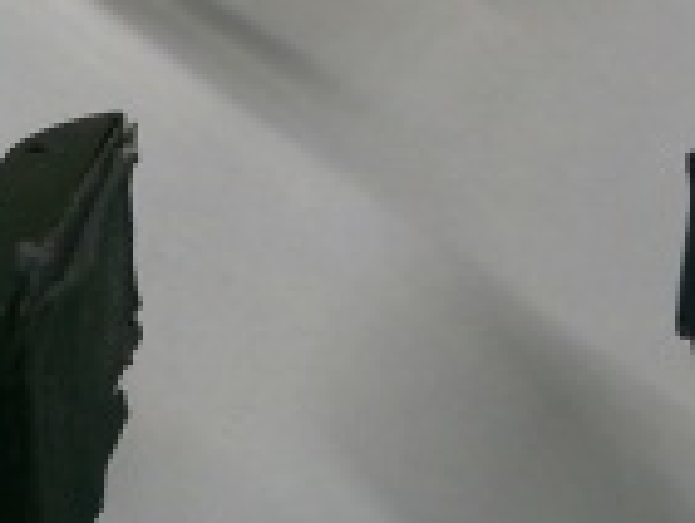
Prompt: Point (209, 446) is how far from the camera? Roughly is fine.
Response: The camera sees point (209, 446) at a depth of 13 cm.

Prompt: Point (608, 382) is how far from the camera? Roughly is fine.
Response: The camera sees point (608, 382) at a depth of 13 cm.

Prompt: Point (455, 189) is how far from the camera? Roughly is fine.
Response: The camera sees point (455, 189) at a depth of 15 cm.

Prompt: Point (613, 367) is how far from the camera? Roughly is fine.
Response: The camera sees point (613, 367) at a depth of 13 cm.

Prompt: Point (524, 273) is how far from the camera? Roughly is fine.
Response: The camera sees point (524, 273) at a depth of 14 cm.

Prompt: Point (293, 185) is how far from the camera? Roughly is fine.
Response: The camera sees point (293, 185) at a depth of 15 cm.

